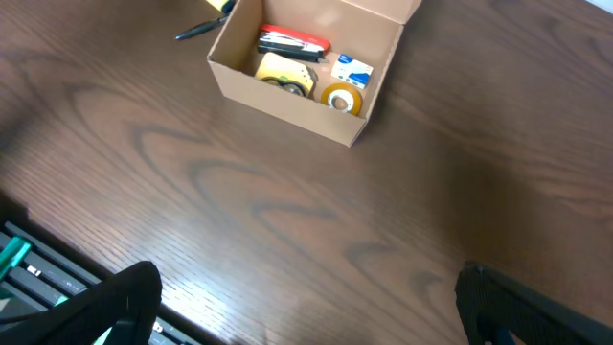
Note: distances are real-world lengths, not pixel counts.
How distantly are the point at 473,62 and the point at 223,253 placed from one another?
18.13 inches

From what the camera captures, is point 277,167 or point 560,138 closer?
point 277,167

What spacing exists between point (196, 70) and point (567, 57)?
57.3 centimetres

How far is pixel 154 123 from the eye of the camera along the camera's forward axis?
1.384 feet

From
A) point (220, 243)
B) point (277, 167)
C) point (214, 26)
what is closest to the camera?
point (220, 243)

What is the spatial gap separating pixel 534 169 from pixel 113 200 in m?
0.58

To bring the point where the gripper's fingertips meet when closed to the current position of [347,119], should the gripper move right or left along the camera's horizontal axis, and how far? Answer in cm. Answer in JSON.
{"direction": "right", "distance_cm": 4.8}

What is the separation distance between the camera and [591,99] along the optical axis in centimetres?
47.4

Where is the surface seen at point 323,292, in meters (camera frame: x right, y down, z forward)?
(0.024, 0.152, 0.388)

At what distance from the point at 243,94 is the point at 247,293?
0.820 feet

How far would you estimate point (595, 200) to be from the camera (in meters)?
0.44

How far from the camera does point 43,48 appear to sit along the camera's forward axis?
0.43m

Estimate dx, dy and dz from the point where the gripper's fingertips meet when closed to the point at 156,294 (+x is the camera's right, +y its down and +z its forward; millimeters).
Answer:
(-46, 4, 2)

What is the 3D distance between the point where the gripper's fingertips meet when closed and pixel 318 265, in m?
0.31

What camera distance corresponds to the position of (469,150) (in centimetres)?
44.3

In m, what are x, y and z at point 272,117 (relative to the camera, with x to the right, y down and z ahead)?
(-0.044, -0.075, 0.434)

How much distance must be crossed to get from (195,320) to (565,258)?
49.2cm

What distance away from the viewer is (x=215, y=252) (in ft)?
1.28

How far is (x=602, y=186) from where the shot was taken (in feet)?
1.46

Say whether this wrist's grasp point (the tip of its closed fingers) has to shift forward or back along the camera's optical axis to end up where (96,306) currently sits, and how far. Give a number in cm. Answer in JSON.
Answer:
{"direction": "back", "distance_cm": 2.3}

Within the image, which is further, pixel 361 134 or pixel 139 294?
pixel 361 134

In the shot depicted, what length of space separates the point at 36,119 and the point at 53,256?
18.9 centimetres

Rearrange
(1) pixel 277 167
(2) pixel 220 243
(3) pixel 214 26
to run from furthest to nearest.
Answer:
(3) pixel 214 26, (1) pixel 277 167, (2) pixel 220 243

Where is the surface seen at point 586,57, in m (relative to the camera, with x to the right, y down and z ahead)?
(0.449, -0.181, 0.490)

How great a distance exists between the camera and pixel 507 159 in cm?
44.4

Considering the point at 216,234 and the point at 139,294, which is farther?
the point at 216,234

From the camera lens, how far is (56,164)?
1.321 feet
